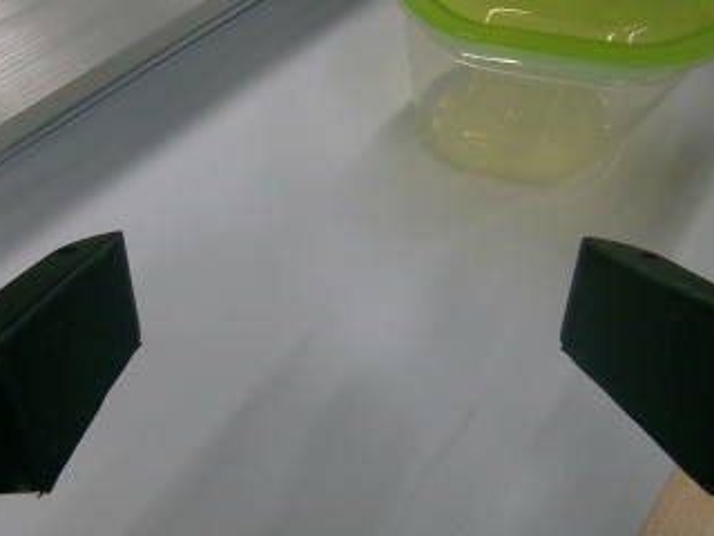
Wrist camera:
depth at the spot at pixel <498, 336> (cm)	14.7
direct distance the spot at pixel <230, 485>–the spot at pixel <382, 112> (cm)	14.8
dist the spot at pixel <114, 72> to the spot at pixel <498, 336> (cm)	18.5
